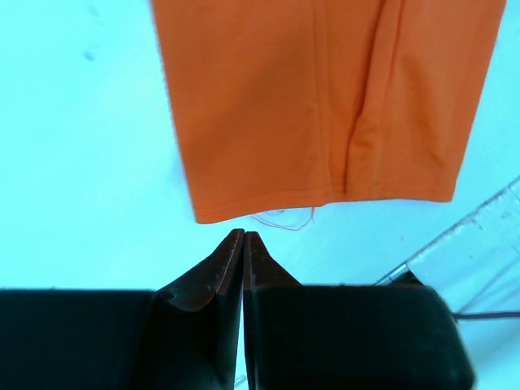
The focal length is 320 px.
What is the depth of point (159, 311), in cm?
3.5
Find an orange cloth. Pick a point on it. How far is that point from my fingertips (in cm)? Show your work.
Where the fingertips would meet: at (244, 236), depth ≈ 14.9 cm
Orange cloth: at (309, 103), depth ≈ 24.1 cm
Ahead = object depth − fingertip depth = 24.1 − 14.9 = 9.2 cm
Right of the fingertips ≈ 4.6 cm
Down from the fingertips ≈ -9.0 cm
Total distance = √(ahead² + right² + down²) = √(9.2² + 4.6² + (-9.0)²) = 13.7 cm
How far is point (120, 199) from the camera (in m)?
0.27
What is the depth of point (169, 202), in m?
0.28
